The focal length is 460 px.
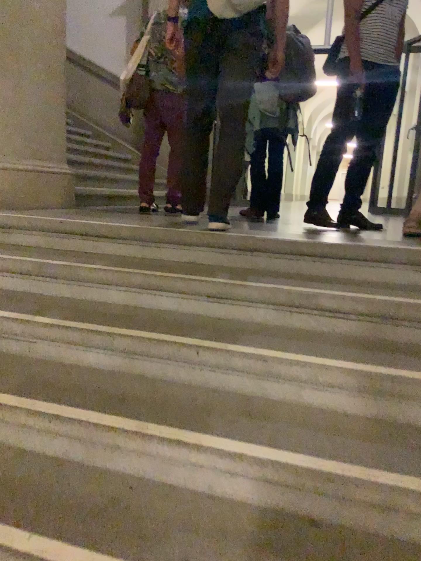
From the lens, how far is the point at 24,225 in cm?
246

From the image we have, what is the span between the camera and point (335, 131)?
2.81 metres

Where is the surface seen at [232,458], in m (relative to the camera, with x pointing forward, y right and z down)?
(1.22, 0.06, 0.49)

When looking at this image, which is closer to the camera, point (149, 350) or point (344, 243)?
point (149, 350)

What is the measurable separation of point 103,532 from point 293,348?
2.59 ft

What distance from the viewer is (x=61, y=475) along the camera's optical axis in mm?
1298

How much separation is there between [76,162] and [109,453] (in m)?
3.86

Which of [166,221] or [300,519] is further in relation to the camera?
[166,221]

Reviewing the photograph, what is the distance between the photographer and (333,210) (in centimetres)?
296

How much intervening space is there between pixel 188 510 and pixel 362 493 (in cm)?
44

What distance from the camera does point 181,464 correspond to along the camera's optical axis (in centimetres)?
130

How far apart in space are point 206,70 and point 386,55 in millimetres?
1114

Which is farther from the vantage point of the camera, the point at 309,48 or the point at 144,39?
the point at 144,39

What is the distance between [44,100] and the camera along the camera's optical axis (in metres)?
3.05

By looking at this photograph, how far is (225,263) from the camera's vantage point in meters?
2.04

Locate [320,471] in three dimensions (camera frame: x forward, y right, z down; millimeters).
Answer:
(1145, 273, 487)

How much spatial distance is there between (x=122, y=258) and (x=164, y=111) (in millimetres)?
1790

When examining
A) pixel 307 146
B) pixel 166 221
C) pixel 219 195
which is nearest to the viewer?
pixel 219 195

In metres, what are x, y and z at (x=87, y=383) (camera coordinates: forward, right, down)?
(1.54, -0.41, 0.36)

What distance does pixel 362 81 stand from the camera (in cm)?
269

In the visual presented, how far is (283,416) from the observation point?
1385 millimetres

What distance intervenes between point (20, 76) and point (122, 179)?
1745 millimetres

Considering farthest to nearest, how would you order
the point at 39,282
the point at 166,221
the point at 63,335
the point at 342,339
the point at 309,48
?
the point at 309,48, the point at 166,221, the point at 39,282, the point at 63,335, the point at 342,339
